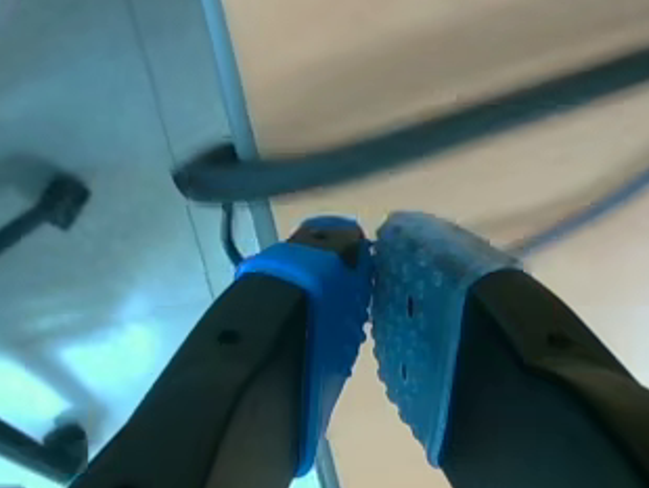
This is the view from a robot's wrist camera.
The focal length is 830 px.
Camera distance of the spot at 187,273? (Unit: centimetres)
roughly 111.0 centimetres
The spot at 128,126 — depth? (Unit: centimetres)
roughly 103.5 centimetres
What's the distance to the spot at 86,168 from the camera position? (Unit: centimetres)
roughly 105.6 centimetres
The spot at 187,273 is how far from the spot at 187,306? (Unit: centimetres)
roughly 5.0 centimetres
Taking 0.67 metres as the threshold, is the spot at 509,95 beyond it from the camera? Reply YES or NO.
NO
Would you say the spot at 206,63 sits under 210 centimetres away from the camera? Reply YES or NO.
YES
